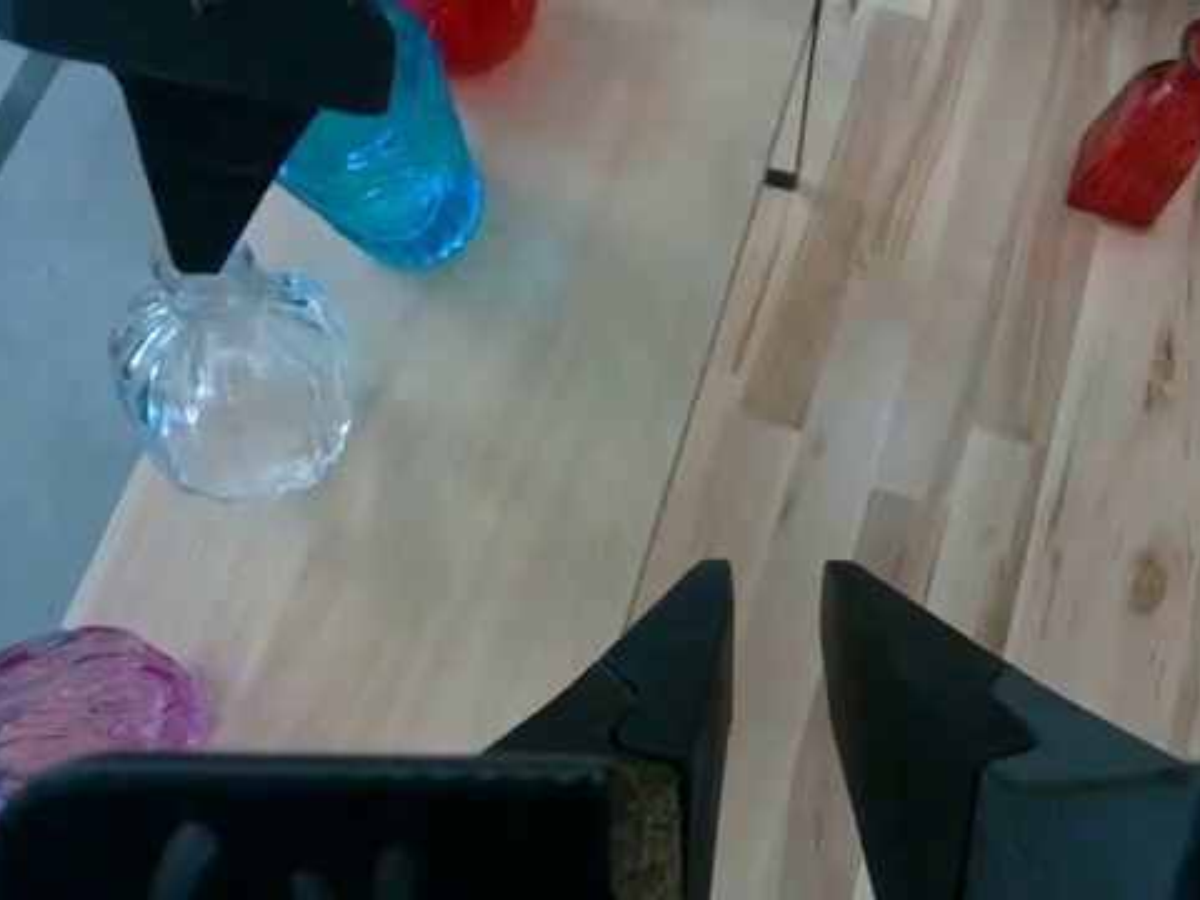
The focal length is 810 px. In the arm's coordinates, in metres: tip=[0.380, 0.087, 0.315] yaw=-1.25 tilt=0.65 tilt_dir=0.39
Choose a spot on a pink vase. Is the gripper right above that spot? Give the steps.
Pink vase: at (33, 726)
Where the gripper would land: (771, 679)
Offset right in the picture ≈ -0.206 m
Offset up in the picture ≈ -0.019 m
Picture right, in the arm's axes = (cos(yaw), sin(yaw)) = (cos(-1.25), sin(-1.25)) = (0.315, -0.949)
Picture up, in the arm's axes = (-sin(yaw), cos(yaw)) = (0.949, 0.315)
Move = offset right × picture right + offset up × picture up = -0.206 × (0.315, -0.949) + (-0.019) × (0.949, 0.315) = (-0.083, 0.190) m
Goal = tip + move = (0.380, 0.087) + (-0.083, 0.190) = (0.297, 0.277) m
Distance to move = √((-0.083)² + 0.190²) = 0.207 m
Lined up (within 0.02 m)? 0.207 ≥ 0.02, so no
